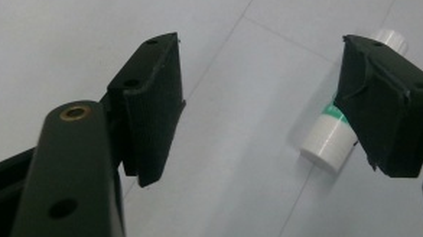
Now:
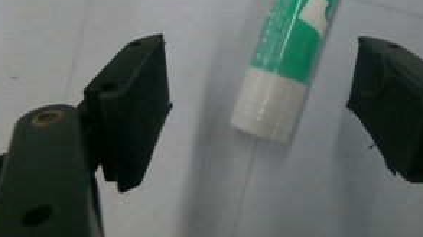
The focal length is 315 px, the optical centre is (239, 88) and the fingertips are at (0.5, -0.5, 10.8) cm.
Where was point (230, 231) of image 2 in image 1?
out of view
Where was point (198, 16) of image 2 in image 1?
[288, 78]
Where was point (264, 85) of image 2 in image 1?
[331, 126]
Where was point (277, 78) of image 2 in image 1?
[340, 123]
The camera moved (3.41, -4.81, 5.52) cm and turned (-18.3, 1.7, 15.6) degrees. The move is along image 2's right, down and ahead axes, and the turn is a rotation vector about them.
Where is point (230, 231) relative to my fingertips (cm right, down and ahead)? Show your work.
In image 1: out of view, so can't triangulate
Estimated depth ~ 14.6 cm
Right of the camera = (x - centre x) * depth / focal length = (230 - 239) * 14.6 / 315 = -0.4 cm
Down from the camera = (y - centre y) * depth / focal length = (231 - 88) * 14.6 / 315 = 6.6 cm
From the fingertips = (right, down, depth) - fingertips = (-0.4, 6.6, 14.6) - (0.5, -0.5, 10.8) = (-0.9, 7.1, 3.8) cm
Between the fingers? no
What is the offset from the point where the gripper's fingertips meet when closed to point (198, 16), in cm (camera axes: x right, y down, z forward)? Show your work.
In image 1: (288, 78)
Lens distortion: small
Without the rotation = (288, 78) rotated by (18.3, -1.7, -15.6) degrees = (263, -39)
Disparity in x = 263 - 198 = 65 px
Pixels from centre = 263 - 239 = 24 px
Depth = (focal length * move right - pixels from centre * move ahead) / disparity = (315 * 3.41 - 24 * 5.52) / 65 = (1074.15 - 132.48) / 65 = 941.67 / 65 = 14.5 cm
Right of the camera = (x - centre x) * depth / focal length = (198 - 239) * 14.5 / 315 = -1.9 cm
Down from the camera = (y - centre y) * depth / focal length = (16 - 88) * 14.5 / 315 = -3.3 cm
From the fingertips = (right, down, depth) - fingertips = (-1.9, -3.3, 14.5) - (0.5, -0.5, 10.8) = (-2.4, -2.8, 3.7) cm
Between the fingers? no
